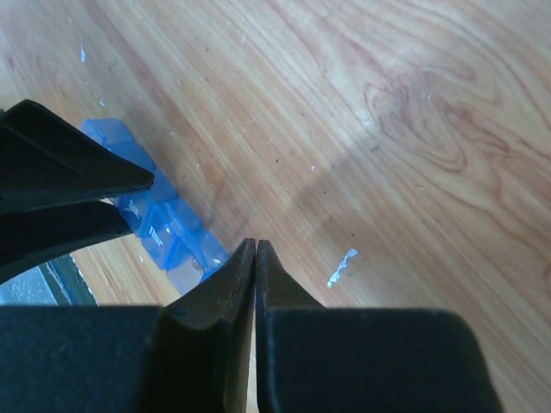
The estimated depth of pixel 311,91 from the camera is 5.8 inches.
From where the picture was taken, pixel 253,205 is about 7.4 inches away.
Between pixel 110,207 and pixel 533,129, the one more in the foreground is pixel 533,129.
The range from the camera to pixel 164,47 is 7.9 inches.
